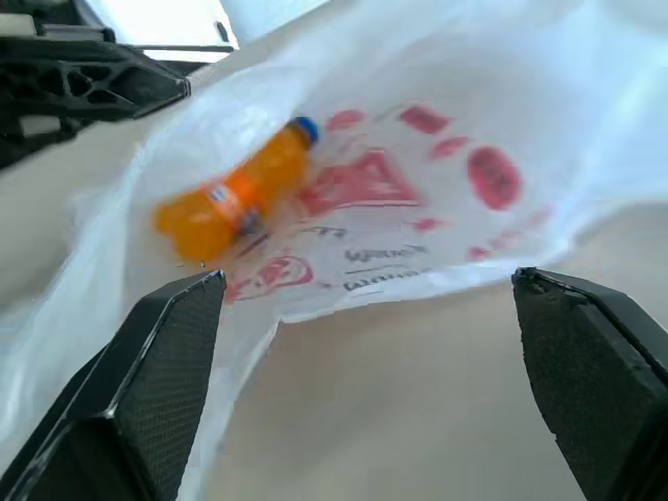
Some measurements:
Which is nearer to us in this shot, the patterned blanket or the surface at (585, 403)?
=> I can't answer that: there isn't a patterned blanket in the photo.
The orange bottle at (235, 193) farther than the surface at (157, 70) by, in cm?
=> 13.3 centimeters
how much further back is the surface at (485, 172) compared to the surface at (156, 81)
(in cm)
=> 9.8 centimeters
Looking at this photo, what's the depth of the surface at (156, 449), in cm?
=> 6.3 centimeters
